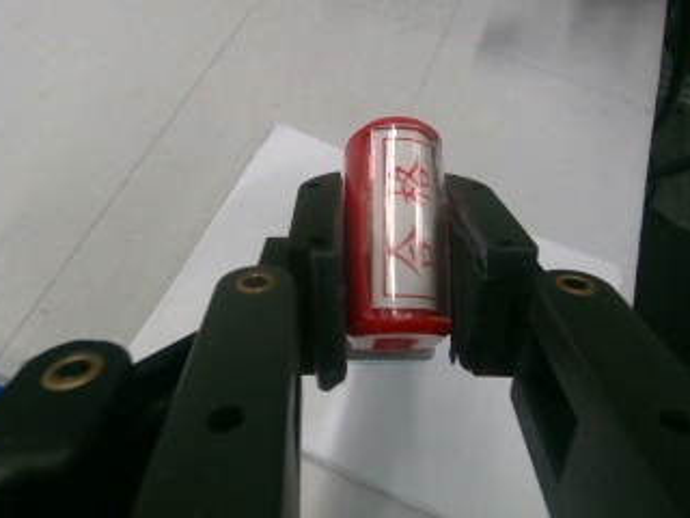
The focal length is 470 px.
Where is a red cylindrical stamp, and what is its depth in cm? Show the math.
Pixel: (397, 285)
Edges: (392, 117), (399, 348)
Span in the image = sqrt((399 - 392)^2 + (348 - 117)^2) = 231 px
Real span: about 5.1 cm
Depth = focal length * real span / span in the image = 470 * 5.1 / 231 = 10.4 cm
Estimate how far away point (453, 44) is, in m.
0.229
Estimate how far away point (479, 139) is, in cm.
20.4
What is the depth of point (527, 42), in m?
0.235
